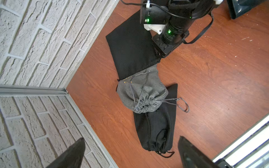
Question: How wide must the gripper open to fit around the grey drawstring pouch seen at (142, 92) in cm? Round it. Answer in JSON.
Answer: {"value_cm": 17}

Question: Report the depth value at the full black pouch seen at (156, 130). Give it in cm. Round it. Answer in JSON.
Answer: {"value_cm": 32}

